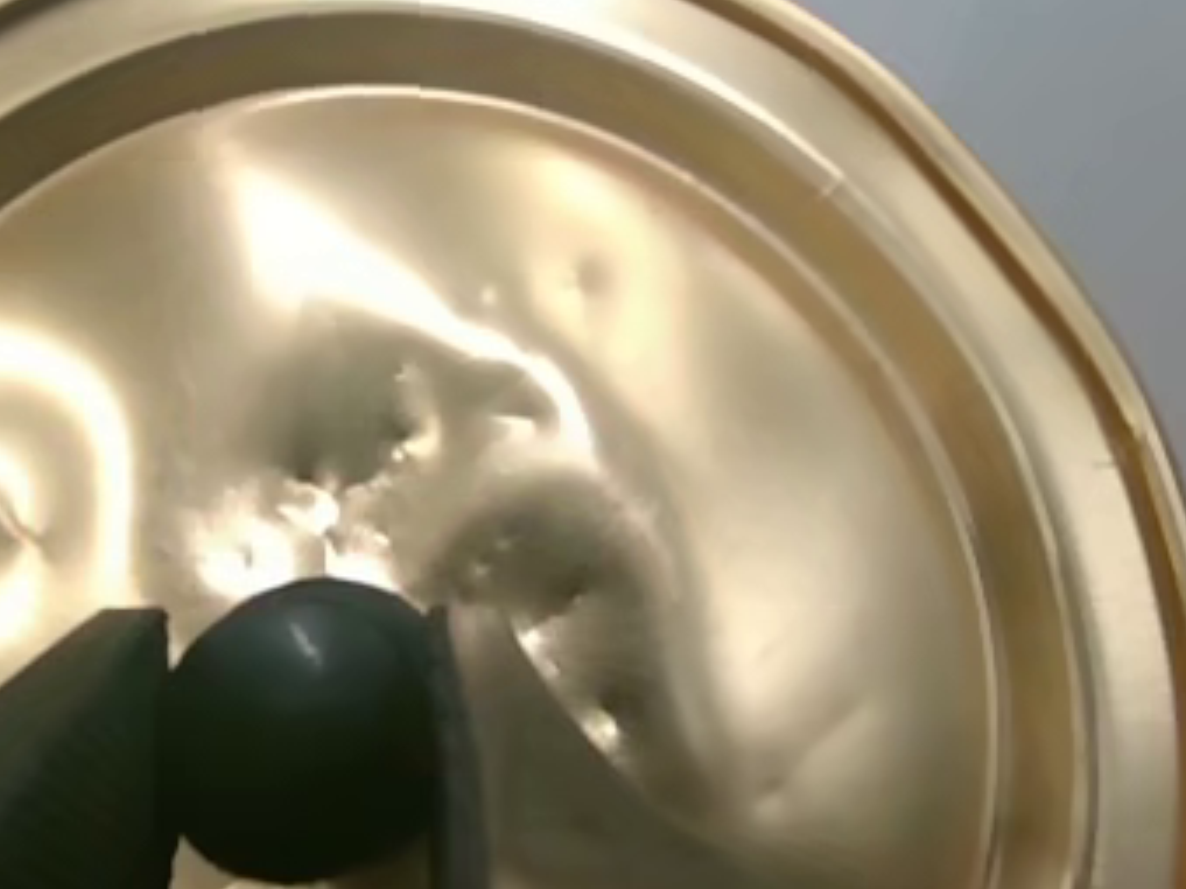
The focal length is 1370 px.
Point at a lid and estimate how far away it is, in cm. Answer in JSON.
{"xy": [463, 257], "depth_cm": 14.5}
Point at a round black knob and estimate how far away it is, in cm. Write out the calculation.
Pixel: (299, 729)
Edge pixels: (299, 582), (299, 880)
Span in pixels = 880 - 582 = 298 px
Actual span ≈ 2.6 cm
Distance = focal length * actual span / span in pixels = 1370 * 2.6 / 298 = 12.0 cm
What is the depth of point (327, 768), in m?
0.117
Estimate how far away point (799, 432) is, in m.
0.141
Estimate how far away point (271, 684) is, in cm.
11.7
